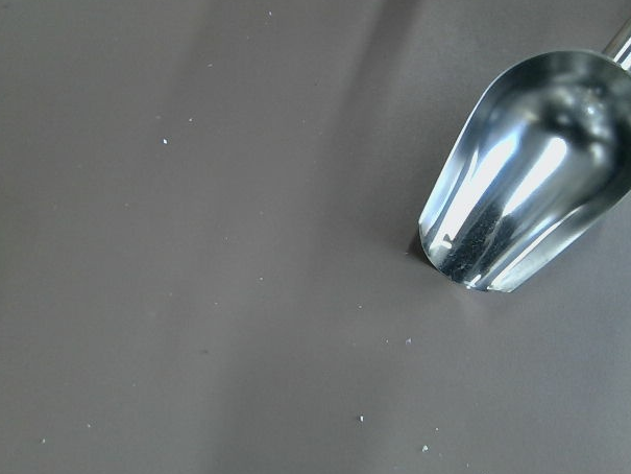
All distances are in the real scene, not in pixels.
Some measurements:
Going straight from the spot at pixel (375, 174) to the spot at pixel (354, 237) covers 44 mm.
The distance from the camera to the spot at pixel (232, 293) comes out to 315 mm.
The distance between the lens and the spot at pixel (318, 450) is 292 mm.
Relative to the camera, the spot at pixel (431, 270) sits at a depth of 301 mm.
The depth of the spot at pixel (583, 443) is 274 mm.
